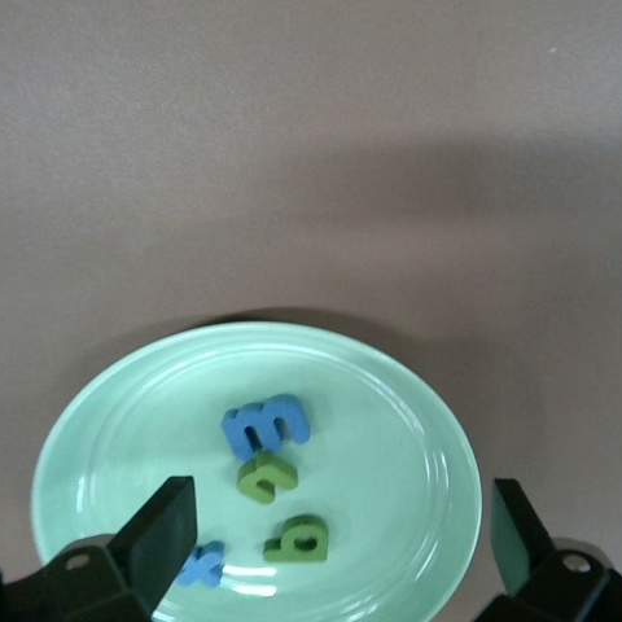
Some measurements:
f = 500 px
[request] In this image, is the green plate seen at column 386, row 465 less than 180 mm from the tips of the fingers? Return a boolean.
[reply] true
